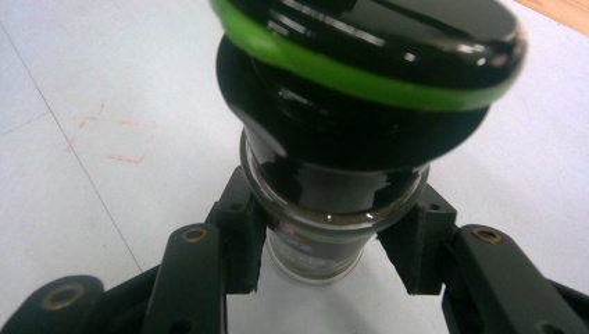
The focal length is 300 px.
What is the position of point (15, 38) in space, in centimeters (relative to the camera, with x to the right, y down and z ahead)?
(-18.3, -8.5, 19.8)

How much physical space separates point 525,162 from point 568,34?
11.7cm

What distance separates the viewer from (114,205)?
14.2 centimetres

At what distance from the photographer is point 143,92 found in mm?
176

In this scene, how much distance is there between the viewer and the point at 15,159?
154 millimetres

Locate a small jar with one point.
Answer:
(347,132)

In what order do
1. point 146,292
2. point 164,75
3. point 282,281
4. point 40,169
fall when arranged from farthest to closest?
1. point 164,75
2. point 40,169
3. point 282,281
4. point 146,292

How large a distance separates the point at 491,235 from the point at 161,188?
5.30 inches

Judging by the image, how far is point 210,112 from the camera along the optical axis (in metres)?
0.17

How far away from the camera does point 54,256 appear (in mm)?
131

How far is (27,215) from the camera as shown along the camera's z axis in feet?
0.46

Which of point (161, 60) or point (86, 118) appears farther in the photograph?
point (161, 60)

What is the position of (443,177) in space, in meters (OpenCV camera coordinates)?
(0.074, 0.005, 0.150)

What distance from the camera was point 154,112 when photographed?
6.66 inches

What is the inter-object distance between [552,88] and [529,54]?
0.094 feet

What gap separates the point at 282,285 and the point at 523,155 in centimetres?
13.9

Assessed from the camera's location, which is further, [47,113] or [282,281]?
[47,113]

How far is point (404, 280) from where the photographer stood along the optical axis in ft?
0.26
